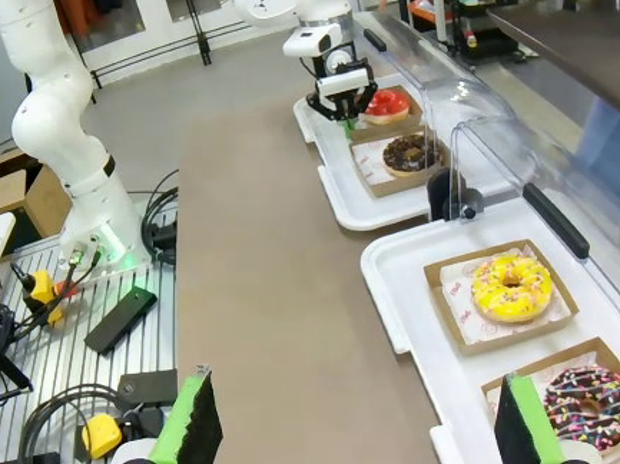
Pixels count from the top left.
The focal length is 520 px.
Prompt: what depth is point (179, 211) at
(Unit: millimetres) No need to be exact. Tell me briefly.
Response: Maybe 876 mm.

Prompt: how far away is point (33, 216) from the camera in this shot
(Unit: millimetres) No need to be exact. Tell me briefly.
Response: Roughly 2408 mm from the viewpoint.

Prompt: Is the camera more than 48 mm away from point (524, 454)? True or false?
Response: True.

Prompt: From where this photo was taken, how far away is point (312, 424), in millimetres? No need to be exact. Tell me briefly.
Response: Looks like 518 mm.

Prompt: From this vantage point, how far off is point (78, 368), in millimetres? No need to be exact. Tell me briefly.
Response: Point (78, 368) sits about 835 mm away.

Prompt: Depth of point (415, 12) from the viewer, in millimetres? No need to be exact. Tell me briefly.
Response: It's roughly 3334 mm from the lens.

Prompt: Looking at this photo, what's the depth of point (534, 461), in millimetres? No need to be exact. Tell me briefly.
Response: Approximately 96 mm.

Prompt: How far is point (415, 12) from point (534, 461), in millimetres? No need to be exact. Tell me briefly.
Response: It comes to 3665 mm.

